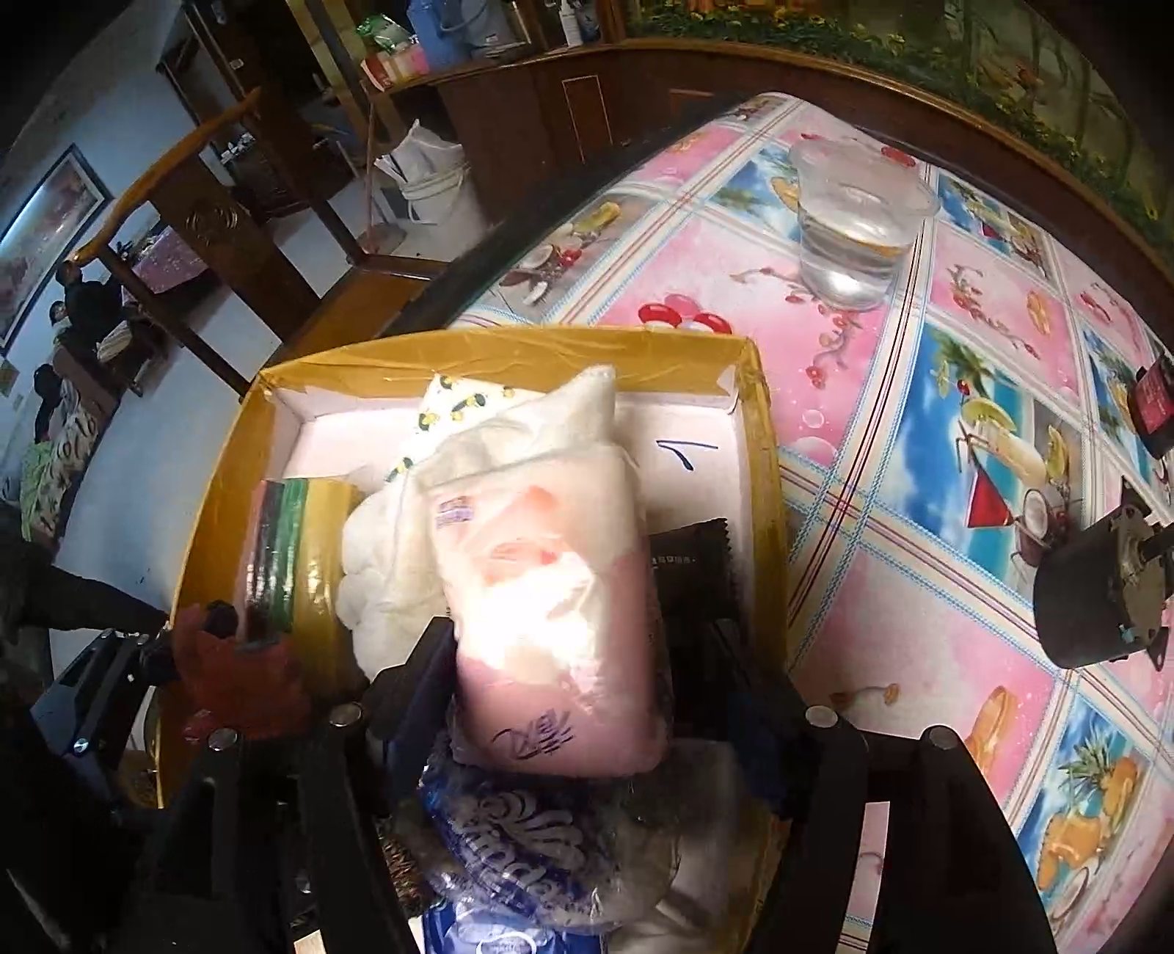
Judging by the image, which way, down or up, should the pink tissue pack go to reach the box at 695,402? Answer: up
Against the pink tissue pack, is the box at 695,402 nearer to or farther from the camera? Reply closer or farther. Answer: farther
Would a finger opening of 0.02 m be too small for the pink tissue pack? Answer: yes
